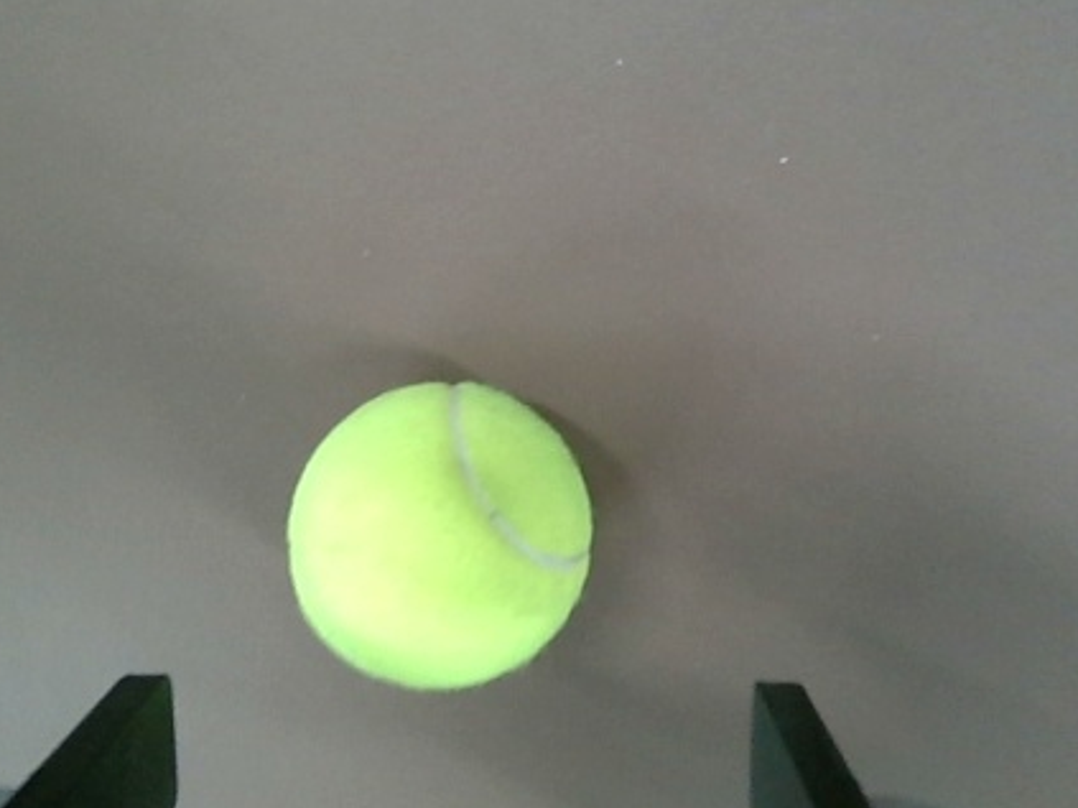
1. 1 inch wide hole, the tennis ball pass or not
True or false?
False.
